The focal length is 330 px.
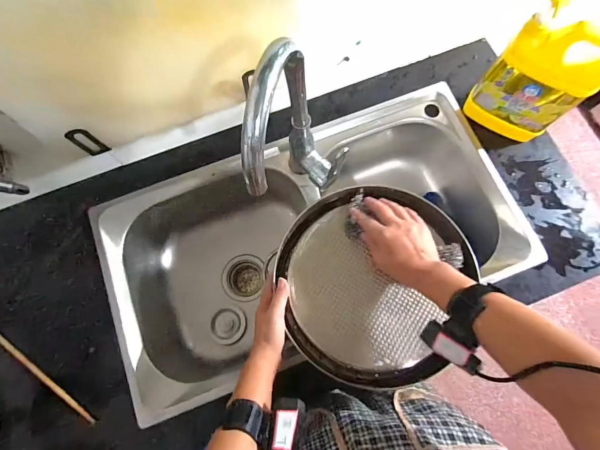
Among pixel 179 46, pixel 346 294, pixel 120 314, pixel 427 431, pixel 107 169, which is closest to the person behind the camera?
pixel 427 431

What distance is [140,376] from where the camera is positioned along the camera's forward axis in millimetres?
548

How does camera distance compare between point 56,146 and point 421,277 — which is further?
point 56,146

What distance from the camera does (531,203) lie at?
0.618 m

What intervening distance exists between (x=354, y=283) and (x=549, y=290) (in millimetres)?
352

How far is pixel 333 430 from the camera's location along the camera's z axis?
0.430 m

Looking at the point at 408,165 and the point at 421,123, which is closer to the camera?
the point at 421,123

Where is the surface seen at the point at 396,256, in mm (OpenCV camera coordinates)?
(133, 43, 459)

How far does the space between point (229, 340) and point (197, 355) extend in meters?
0.072

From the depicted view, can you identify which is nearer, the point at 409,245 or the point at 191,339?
the point at 409,245

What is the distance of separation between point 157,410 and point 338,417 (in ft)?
0.969

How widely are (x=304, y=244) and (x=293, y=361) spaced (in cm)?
19.9

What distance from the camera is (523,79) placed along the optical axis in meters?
0.525

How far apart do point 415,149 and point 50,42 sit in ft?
2.115

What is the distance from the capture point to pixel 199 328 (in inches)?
28.82

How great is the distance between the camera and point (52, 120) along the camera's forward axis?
0.448m

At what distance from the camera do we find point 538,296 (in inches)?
22.72

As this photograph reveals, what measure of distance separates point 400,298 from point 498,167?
0.341 meters

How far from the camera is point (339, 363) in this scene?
48.2 centimetres

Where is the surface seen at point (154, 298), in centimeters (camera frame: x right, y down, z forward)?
(-30.5, 15.4, 69.7)

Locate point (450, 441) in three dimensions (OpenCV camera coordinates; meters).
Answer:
(0.175, 0.251, 0.385)

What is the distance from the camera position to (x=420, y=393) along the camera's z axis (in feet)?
1.677

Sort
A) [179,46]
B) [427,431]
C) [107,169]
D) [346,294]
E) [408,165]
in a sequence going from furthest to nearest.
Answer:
[408,165]
[107,169]
[346,294]
[179,46]
[427,431]
